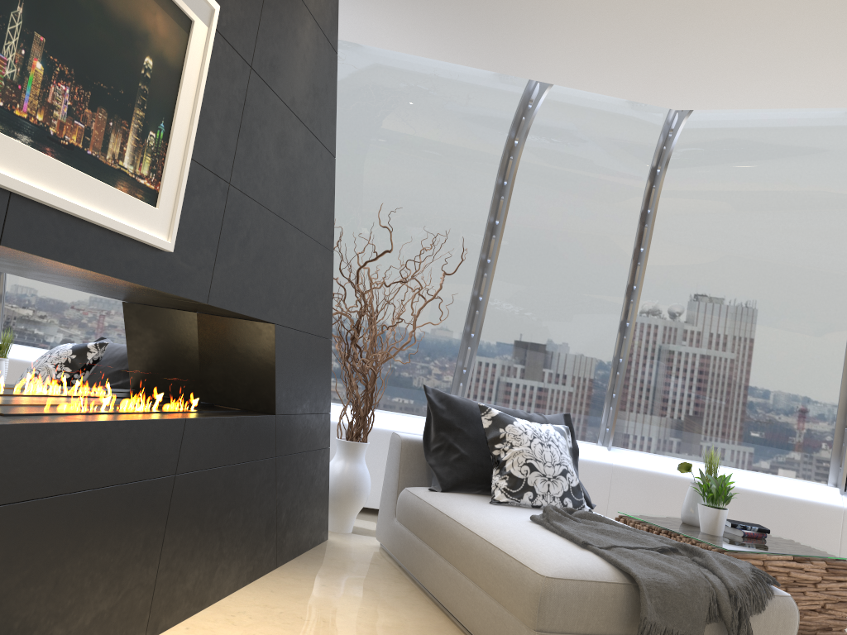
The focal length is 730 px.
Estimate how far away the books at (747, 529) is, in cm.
433.4
